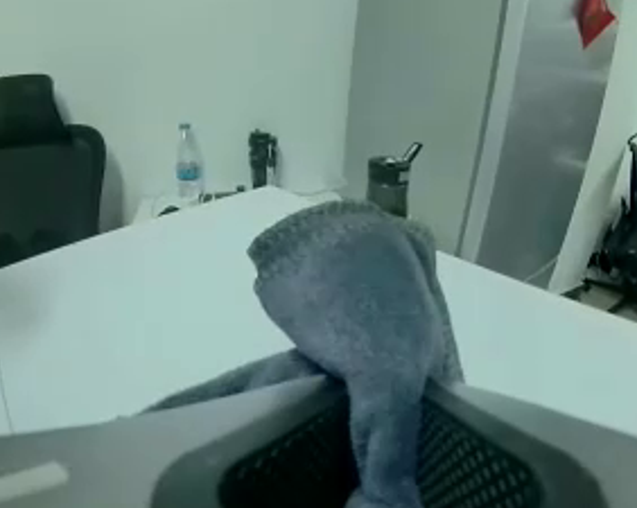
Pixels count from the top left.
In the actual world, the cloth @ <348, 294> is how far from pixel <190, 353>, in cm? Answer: 11.6 centimetres
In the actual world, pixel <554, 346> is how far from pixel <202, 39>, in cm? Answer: 104.5 centimetres
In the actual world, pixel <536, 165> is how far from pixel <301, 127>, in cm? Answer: 71.2 centimetres
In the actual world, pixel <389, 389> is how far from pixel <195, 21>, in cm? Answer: 104.8 centimetres
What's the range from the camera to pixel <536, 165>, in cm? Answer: 61.3 centimetres
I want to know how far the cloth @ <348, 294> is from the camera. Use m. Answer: 0.097 metres
